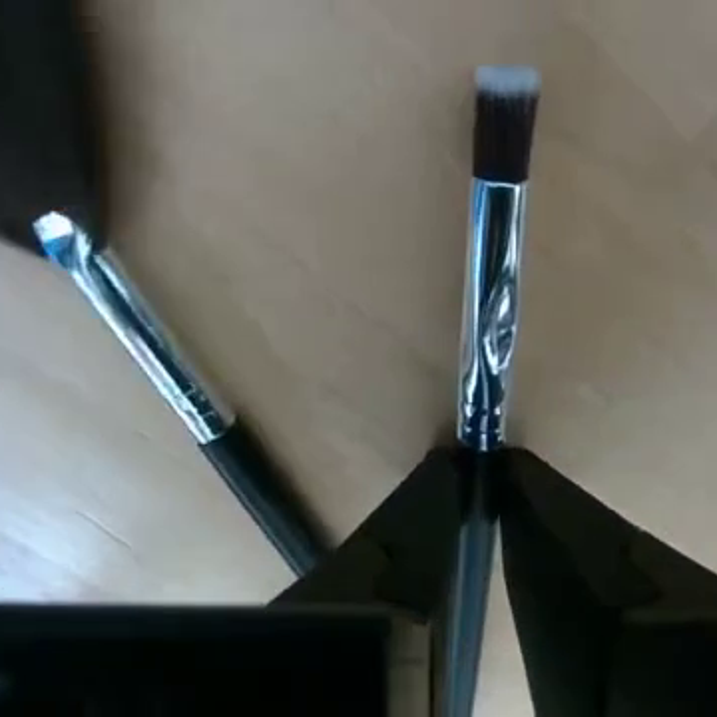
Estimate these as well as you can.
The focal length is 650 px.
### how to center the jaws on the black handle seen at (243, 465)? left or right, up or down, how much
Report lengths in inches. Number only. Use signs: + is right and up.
[-1.5, 0.3]

